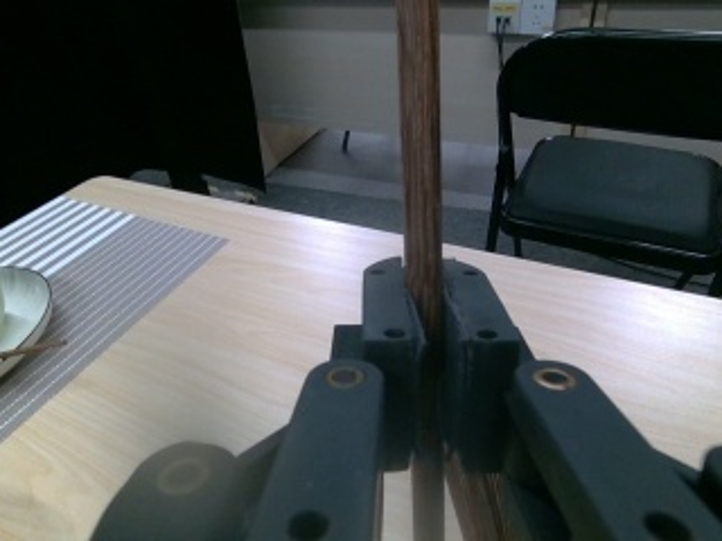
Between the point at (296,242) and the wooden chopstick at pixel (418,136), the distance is 0.453 metres.
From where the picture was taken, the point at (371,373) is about 0.071 metres away.
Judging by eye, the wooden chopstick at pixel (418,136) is 0.088 metres from the camera.
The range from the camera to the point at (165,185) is 1.855 metres.
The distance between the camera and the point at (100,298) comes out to 0.494 metres.
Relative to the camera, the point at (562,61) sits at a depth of 0.722 metres.
